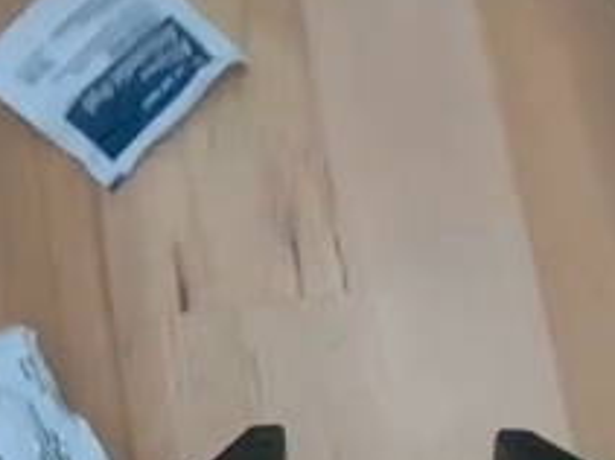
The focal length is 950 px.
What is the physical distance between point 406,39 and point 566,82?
41 mm

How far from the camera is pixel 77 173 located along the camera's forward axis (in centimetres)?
21.9

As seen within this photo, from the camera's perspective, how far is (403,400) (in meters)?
0.209

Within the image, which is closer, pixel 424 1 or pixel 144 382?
pixel 144 382

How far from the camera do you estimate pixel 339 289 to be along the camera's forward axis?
21.6cm

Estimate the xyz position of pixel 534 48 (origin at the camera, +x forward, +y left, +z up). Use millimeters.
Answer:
(239, -56, 45)

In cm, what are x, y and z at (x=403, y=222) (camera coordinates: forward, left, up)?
(22.2, -2.2, 0.1)

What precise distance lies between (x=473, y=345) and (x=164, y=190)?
0.259 ft

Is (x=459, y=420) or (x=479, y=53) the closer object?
(x=459, y=420)

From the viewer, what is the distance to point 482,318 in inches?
8.53

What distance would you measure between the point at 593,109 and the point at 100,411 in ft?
0.453

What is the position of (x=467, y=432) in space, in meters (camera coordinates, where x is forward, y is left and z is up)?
(0.208, -0.036, -0.045)

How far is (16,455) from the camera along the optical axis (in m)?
0.194

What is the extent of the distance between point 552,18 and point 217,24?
84 mm

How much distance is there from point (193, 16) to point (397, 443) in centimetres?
11.2

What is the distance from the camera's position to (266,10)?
0.236 m

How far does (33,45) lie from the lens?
0.226 meters

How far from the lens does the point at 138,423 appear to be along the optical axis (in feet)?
0.665

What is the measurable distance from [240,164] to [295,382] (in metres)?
0.053

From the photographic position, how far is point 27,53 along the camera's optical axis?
22.5 centimetres
